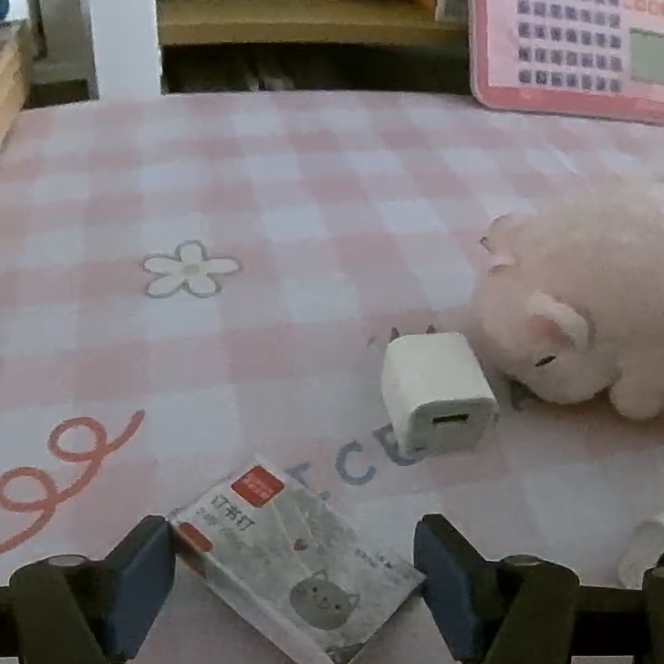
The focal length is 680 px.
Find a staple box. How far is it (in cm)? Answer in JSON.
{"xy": [296, 561], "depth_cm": 14.1}
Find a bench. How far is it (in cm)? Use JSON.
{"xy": [259, 192], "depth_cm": 31.1}
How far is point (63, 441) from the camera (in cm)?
20.2
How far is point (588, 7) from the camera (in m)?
0.386
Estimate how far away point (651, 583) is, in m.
0.087
